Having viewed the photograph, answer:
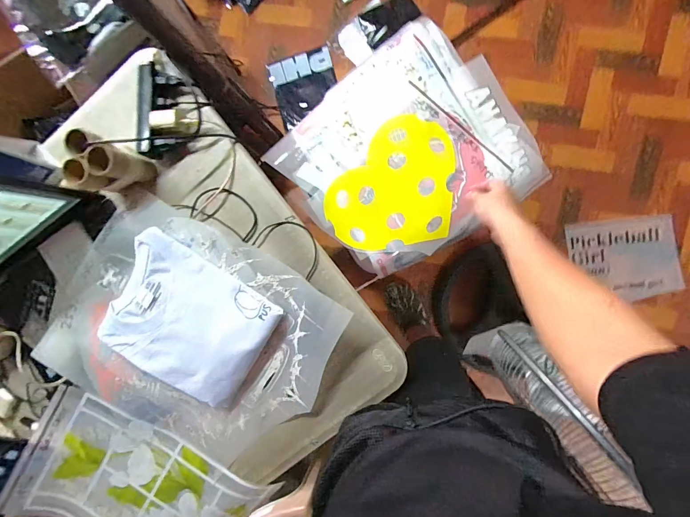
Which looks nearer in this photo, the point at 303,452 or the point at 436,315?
the point at 303,452

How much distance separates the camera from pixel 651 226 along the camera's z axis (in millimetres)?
1273

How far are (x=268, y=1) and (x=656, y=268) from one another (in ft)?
5.846

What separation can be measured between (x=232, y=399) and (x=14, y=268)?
0.483m

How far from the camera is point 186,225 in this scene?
23.05 inches

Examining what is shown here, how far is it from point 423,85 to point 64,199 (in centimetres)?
66.5

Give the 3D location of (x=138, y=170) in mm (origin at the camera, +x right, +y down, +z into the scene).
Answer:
(-341, -145, 575)

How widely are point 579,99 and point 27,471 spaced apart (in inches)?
73.61

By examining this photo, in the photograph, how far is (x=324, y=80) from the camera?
135.9 centimetres

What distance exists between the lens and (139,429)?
64.5 centimetres

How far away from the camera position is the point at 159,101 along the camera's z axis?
1.899 ft

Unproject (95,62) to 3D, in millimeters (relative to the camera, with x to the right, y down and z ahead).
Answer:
(-489, -384, 683)

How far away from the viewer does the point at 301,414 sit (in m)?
0.605

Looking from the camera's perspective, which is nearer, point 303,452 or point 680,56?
point 303,452

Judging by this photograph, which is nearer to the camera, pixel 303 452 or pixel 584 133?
pixel 303 452

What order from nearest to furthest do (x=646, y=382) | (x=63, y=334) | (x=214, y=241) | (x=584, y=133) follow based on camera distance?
1. (x=646, y=382)
2. (x=214, y=241)
3. (x=63, y=334)
4. (x=584, y=133)

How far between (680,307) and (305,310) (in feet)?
4.775

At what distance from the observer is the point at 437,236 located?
2.243ft

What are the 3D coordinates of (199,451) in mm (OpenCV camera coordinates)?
(-266, 353, 637)

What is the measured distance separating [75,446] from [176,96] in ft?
2.143

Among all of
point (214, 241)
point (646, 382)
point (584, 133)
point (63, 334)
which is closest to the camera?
point (646, 382)

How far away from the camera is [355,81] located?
2.280ft

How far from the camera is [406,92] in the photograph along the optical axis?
67.0cm
